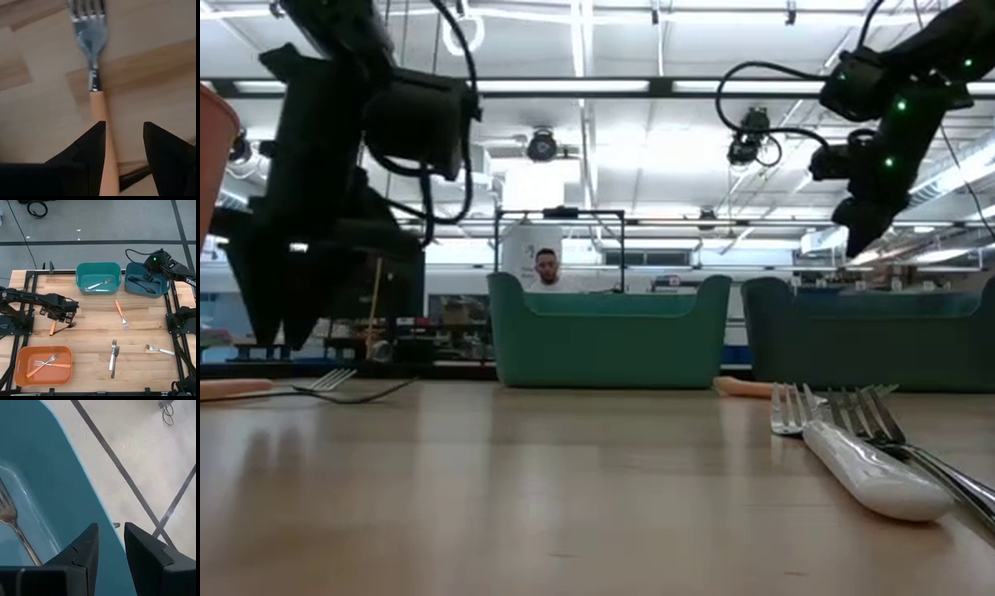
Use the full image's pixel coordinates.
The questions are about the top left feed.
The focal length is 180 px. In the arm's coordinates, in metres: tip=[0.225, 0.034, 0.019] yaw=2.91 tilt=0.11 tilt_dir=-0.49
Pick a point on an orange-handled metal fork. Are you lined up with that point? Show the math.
Orange-handled metal fork: pixel (97, 103)
Going straight down, the gripper lands at: (128, 108)
Gap right in the picture ≈ -0.025 m
Gap up in the picture ≈ 0.003 m
Picture right, in the arm's axes = (cos(yaw), sin(yaw)) = (cos(2.91), sin(2.91)) = (-0.973, 0.230)
Picture up, in the arm's axes = (-sin(yaw), cos(yaw)) = (-0.230, -0.973)
Move = gap right × picture right + gap up × picture up = -0.025 × (-0.973, 0.230) + 0.003 × (-0.230, -0.973) = (0.024, -0.009) m
New position = tip + move = (0.225, 0.034) + (0.024, -0.009) = (0.249, 0.025) m
Distance to move = √(0.024² + (-0.009)²) = 0.026 m
Lined up (within 0.02 m)? 0.026 ≥ 0.02, so no
